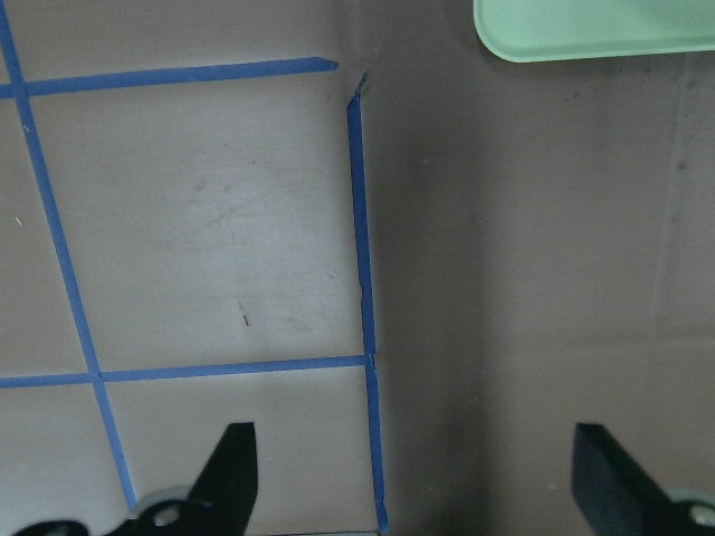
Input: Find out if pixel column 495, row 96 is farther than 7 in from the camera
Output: Yep.
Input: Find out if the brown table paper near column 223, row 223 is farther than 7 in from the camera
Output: Yep.
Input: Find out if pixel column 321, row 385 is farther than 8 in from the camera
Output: Yep.
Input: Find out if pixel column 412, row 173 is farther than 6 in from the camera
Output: Yep.
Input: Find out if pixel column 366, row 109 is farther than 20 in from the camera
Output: Nope.
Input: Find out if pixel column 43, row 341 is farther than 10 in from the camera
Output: Yep.
